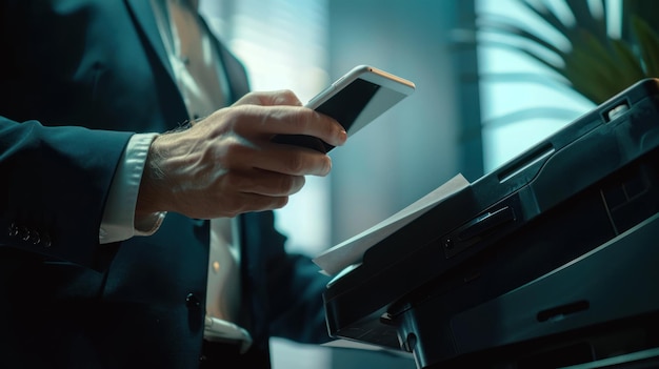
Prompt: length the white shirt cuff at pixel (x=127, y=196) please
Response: approximately 10.2 cm

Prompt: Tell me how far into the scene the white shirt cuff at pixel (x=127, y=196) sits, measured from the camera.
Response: approximately 94.9 cm

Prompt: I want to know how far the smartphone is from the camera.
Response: approximately 90.3 cm

